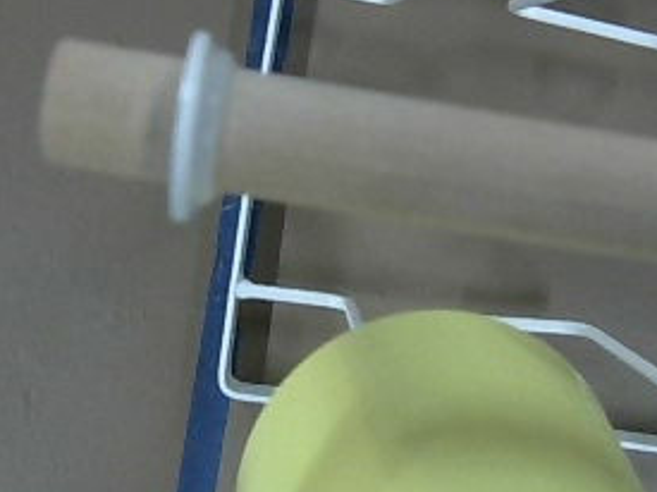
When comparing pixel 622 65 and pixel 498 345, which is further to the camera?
pixel 622 65

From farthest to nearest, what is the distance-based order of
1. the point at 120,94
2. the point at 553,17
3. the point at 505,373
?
1. the point at 553,17
2. the point at 505,373
3. the point at 120,94

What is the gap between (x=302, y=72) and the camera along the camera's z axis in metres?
0.285

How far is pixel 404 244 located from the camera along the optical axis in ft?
0.947

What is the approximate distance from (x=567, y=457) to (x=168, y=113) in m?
0.079

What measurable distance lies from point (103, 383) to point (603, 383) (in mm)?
130

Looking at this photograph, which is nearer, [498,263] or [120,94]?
[120,94]

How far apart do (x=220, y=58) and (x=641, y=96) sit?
0.195 metres

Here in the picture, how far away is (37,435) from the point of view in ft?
0.964

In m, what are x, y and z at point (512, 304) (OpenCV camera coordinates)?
(0.048, 0.015, 0.290)

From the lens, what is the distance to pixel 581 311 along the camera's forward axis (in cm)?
29.1

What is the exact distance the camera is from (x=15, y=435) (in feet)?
0.964

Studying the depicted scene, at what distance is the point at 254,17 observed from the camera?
0.932 ft

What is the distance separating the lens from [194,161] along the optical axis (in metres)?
0.113

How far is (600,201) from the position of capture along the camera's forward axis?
11.5 cm

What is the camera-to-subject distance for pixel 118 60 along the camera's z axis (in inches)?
4.53

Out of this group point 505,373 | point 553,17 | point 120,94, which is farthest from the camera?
point 553,17

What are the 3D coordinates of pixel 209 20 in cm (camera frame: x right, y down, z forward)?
(-3.0, -5.8, 28.4)

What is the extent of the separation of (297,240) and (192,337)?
3.7 centimetres

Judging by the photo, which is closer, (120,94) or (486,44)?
(120,94)

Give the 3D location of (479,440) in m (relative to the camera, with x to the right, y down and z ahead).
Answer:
(0.021, 0.028, 0.157)

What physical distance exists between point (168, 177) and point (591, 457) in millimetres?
80

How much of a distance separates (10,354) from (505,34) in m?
0.151
